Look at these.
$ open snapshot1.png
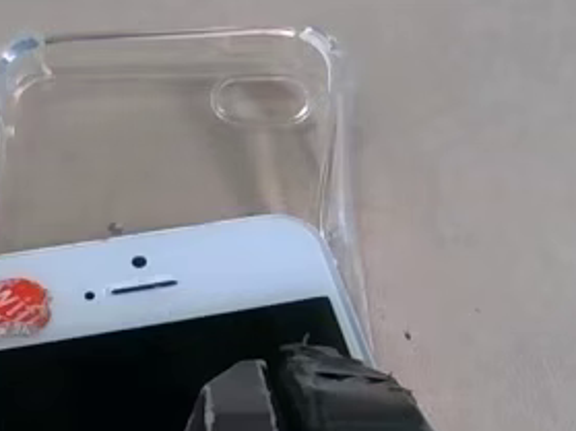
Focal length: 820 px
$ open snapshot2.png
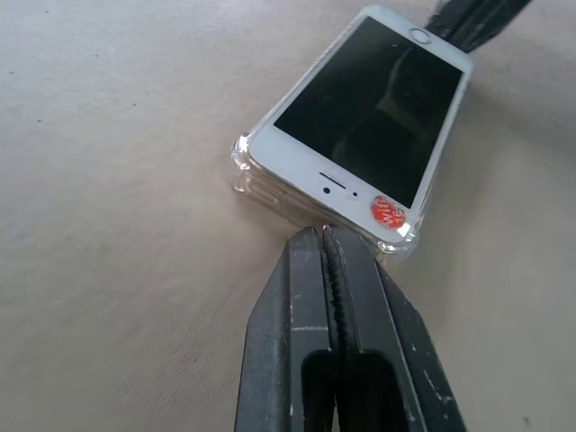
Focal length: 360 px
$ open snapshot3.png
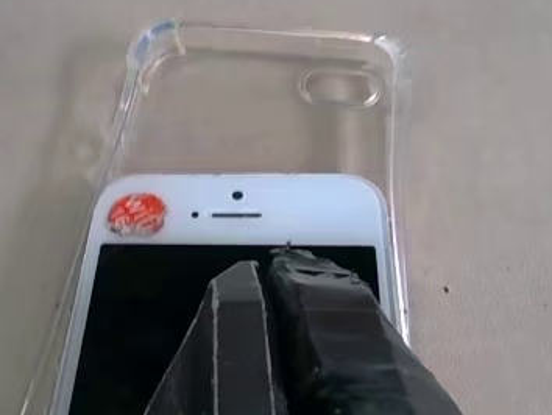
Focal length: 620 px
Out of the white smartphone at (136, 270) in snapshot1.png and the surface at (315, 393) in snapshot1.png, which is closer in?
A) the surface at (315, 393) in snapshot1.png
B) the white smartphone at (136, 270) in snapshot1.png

A) the surface at (315, 393) in snapshot1.png

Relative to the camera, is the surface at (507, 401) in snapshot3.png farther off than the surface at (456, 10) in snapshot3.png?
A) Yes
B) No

B) No

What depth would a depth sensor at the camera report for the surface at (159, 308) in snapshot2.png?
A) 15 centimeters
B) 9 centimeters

B) 9 centimeters

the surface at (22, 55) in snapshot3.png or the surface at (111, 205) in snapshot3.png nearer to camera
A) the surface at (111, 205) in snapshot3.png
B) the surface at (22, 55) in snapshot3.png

A) the surface at (111, 205) in snapshot3.png

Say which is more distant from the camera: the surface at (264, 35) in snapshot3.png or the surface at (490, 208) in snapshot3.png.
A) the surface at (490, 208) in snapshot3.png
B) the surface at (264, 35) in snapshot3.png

B) the surface at (264, 35) in snapshot3.png

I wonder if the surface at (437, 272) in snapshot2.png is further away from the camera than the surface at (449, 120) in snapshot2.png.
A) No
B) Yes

A) No

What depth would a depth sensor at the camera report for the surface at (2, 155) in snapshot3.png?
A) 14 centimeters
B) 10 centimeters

A) 14 centimeters

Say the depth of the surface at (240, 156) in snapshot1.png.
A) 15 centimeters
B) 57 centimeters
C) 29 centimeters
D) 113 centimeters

A) 15 centimeters

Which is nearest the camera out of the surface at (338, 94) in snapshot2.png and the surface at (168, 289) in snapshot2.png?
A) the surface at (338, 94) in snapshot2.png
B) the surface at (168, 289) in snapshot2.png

B) the surface at (168, 289) in snapshot2.png

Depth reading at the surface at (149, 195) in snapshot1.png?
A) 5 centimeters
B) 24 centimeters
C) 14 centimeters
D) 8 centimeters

C) 14 centimeters

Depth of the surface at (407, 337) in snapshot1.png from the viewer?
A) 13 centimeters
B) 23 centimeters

A) 13 centimeters

